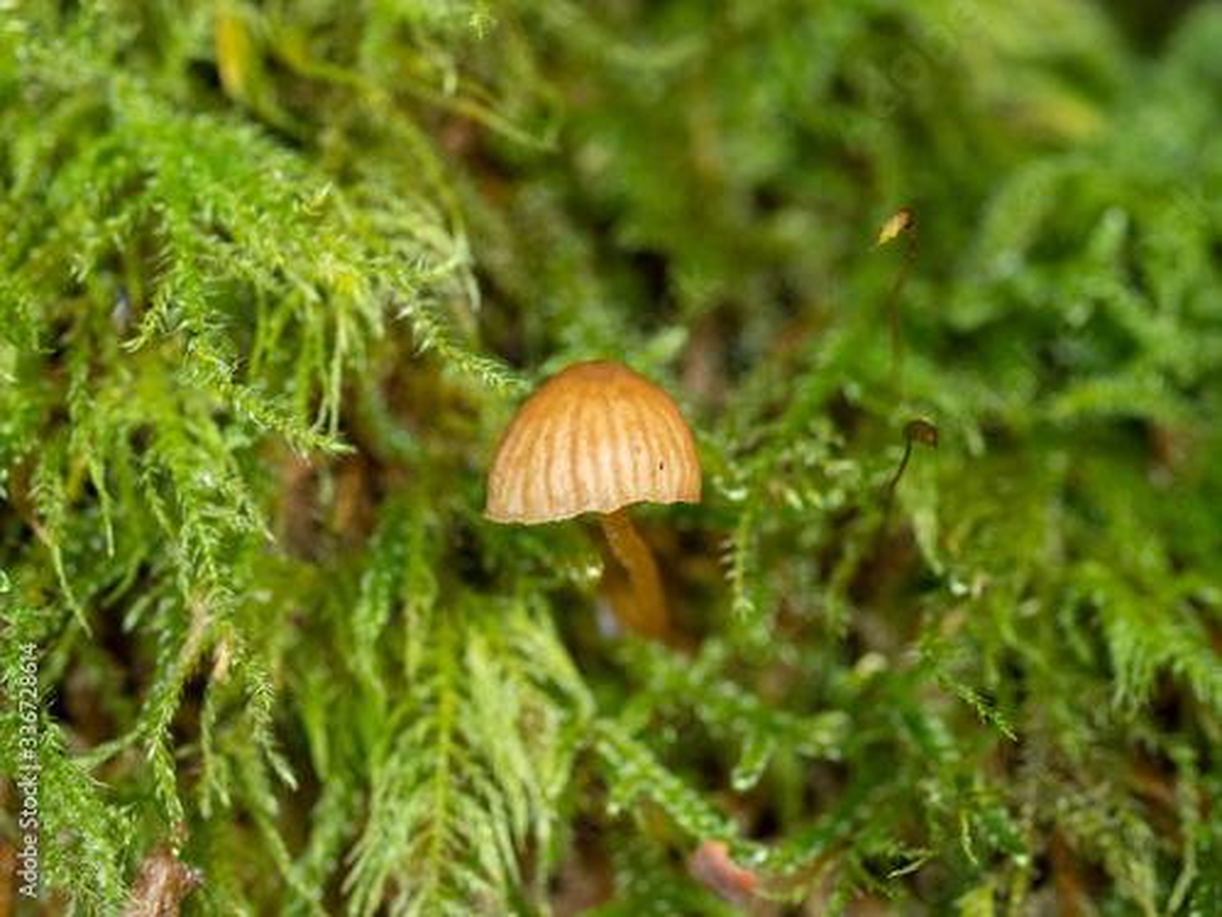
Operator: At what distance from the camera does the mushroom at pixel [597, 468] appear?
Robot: 6.1 centimetres.
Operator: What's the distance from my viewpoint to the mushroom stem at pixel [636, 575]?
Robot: 7.2 centimetres.
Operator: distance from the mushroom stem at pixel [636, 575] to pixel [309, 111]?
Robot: 3.6 centimetres.
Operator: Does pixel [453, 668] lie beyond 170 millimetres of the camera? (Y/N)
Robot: N.
